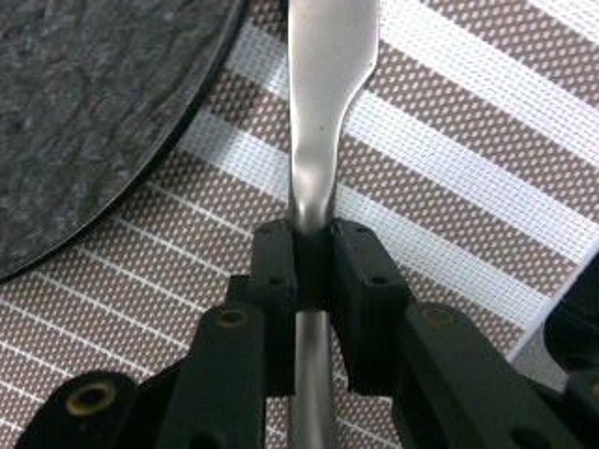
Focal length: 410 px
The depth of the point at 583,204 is 12 cm.
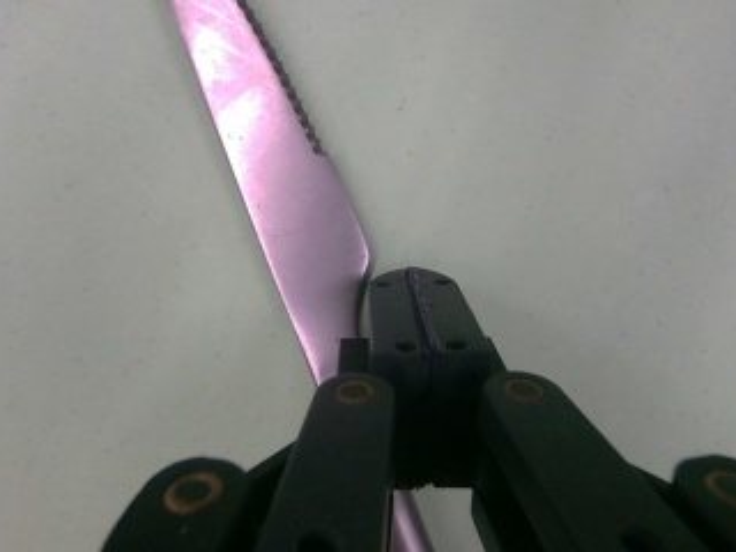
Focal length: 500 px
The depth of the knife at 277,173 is 10 cm.
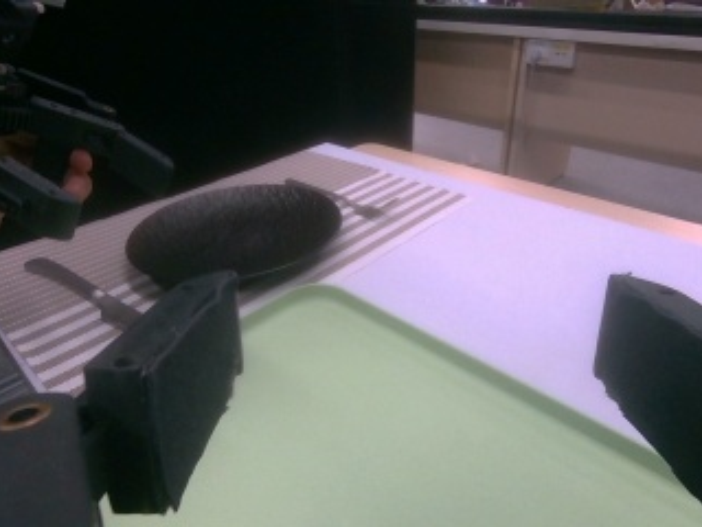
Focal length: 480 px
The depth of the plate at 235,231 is 51 cm.
